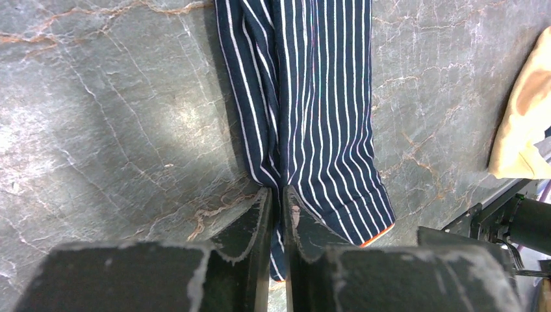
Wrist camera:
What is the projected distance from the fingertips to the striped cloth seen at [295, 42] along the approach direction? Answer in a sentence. Moving straight along its axis, the tool tip reaches the level of the striped cloth seen at [295, 42] after 42mm.
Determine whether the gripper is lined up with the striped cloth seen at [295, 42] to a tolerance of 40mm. no
